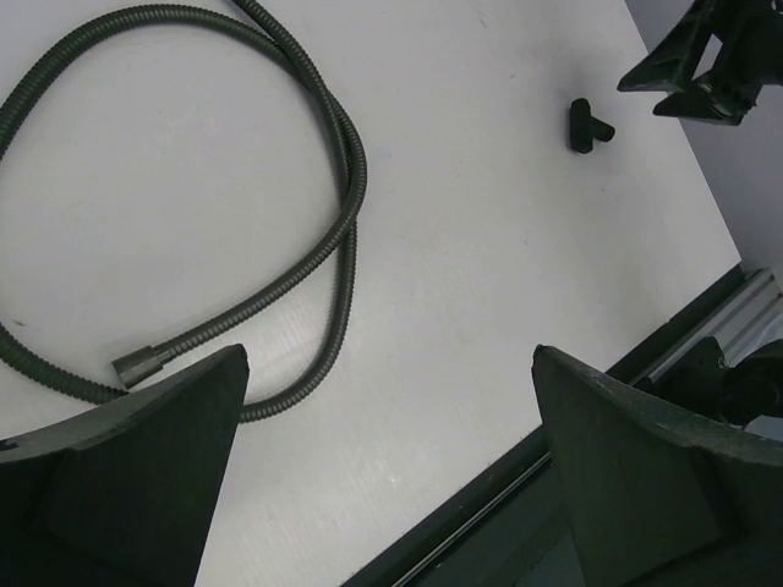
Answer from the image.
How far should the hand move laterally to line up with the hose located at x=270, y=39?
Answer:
Left 107 mm
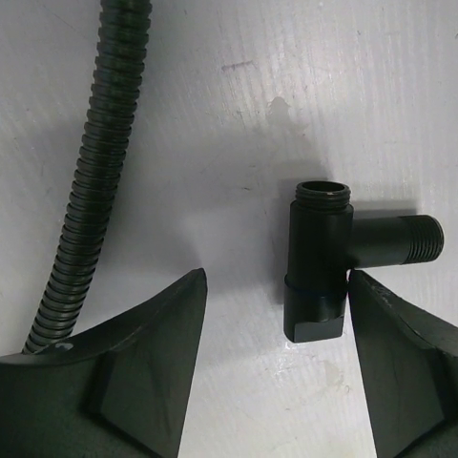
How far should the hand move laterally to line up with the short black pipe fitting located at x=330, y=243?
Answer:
Right 19 mm
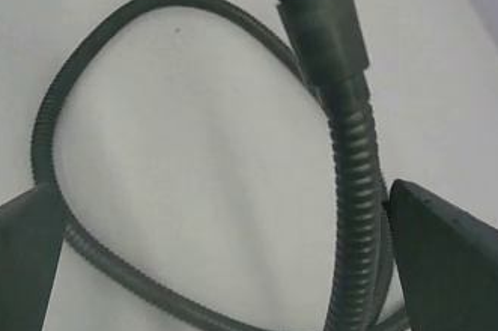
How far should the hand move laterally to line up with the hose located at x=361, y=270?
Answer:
Right 43 mm
